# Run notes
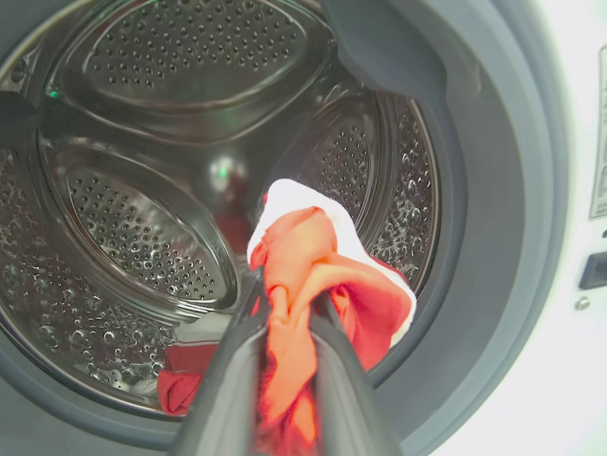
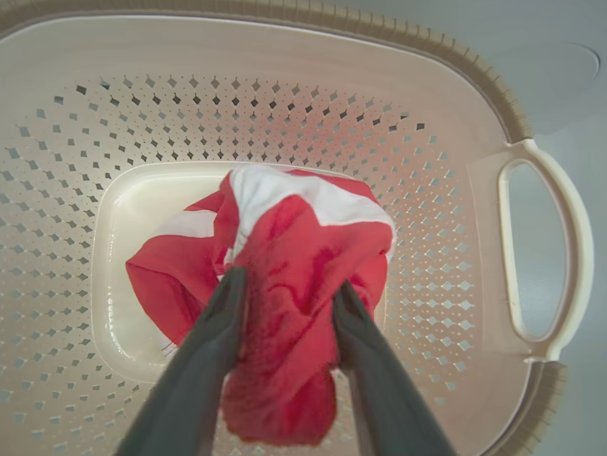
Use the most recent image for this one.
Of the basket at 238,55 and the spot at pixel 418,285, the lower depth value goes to the basket at 238,55.
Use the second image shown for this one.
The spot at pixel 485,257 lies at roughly 0.162 meters from the camera.
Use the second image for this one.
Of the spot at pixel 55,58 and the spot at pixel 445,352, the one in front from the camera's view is the spot at pixel 55,58.
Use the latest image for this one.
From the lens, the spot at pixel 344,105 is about 0.191 meters away.
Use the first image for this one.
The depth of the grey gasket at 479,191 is 0.139 meters.
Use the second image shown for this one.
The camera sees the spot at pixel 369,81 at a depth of 0.172 meters.
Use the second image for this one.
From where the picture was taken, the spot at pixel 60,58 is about 0.137 meters away.
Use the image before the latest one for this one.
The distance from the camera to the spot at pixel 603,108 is 0.116 meters.
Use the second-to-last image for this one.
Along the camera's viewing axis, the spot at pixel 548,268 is 0.137 meters out.
